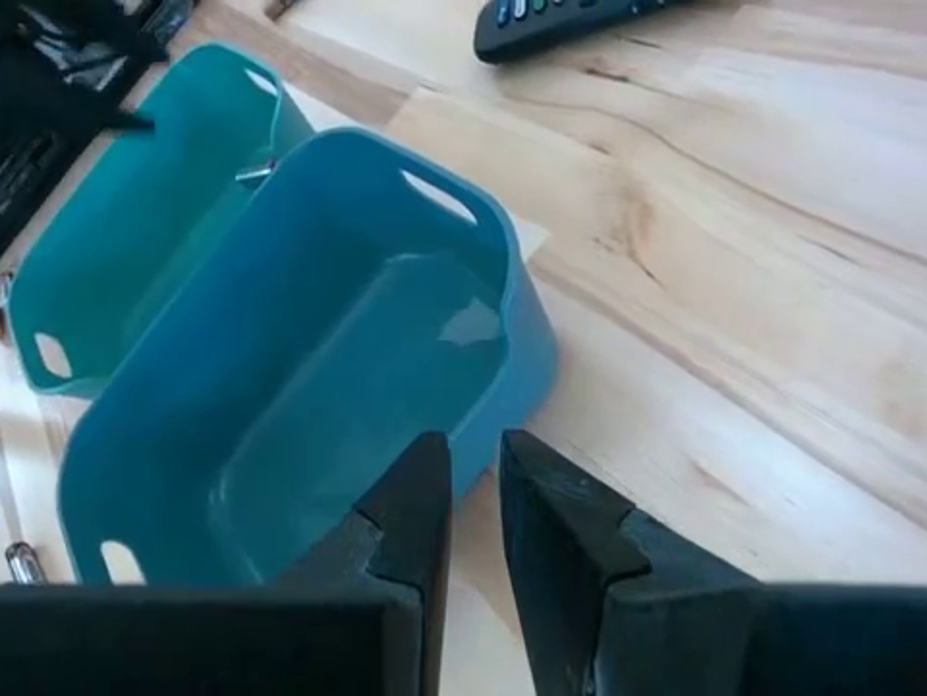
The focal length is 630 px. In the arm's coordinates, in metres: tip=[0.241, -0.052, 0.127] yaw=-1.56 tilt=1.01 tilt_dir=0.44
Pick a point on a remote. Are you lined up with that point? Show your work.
Remote: pixel (528, 29)
Where the gripper would land if it went straight down: (663, 579)
Offset right in the image ~ -0.009 m
Offset up in the image ~ 0.262 m
Image right, in the arm's axes = (cos(yaw), sin(yaw)) = (cos(-1.56), sin(-1.56)) = (0.011, -1.000)
Image up, in the arm's axes = (-sin(yaw), cos(yaw)) = (1.000, 0.011)
Move = offset right * image right + offset up * image up = -0.009 * (0.011, -1.000) + 0.262 * (1.000, 0.011) = (0.262, 0.012) m
New position = tip + move = (0.241, -0.052) + (0.262, 0.012) = (0.503, -0.040) m
Length of the move = sqrt(0.262**2 + 0.012**2) = 0.262 m
Lined up (within 0.02 m)? 0.262 >= 0.02, so no
